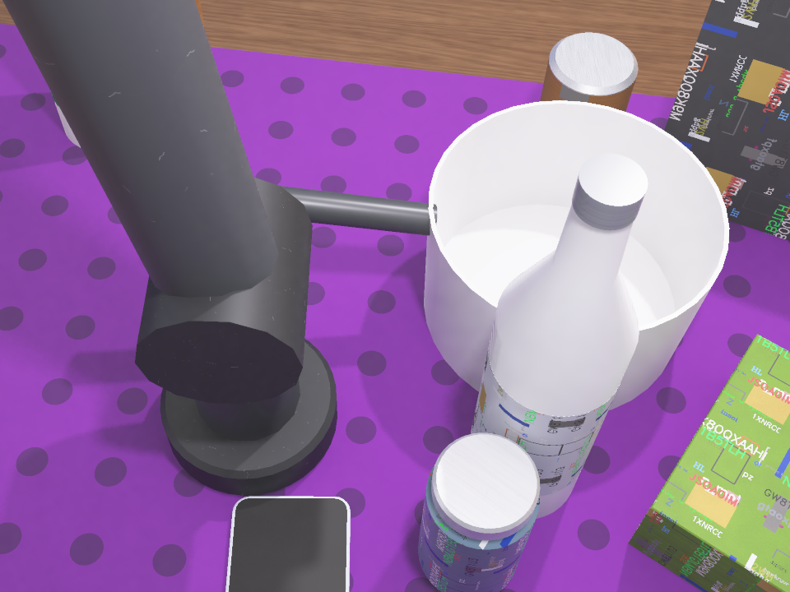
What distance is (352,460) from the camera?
2.233ft

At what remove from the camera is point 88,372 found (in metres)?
0.712

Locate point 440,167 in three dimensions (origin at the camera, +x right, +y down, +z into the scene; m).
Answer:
(0.031, -0.088, 0.679)

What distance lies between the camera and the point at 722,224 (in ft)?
2.174

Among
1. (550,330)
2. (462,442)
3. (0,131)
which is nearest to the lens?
(550,330)

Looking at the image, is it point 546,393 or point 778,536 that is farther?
point 778,536

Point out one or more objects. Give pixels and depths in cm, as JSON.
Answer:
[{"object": "bottle", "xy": [566, 333], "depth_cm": 49.0}]

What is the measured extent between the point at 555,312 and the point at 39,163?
20.20 inches

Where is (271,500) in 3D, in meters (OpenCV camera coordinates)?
(-0.081, 0.135, 0.654)

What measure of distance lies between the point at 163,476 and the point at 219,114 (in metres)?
0.319

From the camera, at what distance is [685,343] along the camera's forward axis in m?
0.741

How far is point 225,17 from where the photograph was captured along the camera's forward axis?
7.619 ft

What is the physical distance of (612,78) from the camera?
72.3cm

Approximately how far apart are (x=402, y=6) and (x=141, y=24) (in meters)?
2.081

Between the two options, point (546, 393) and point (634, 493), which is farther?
point (634, 493)

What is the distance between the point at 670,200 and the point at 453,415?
226 mm

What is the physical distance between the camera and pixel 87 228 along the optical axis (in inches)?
30.90

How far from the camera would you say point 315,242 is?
78.4cm
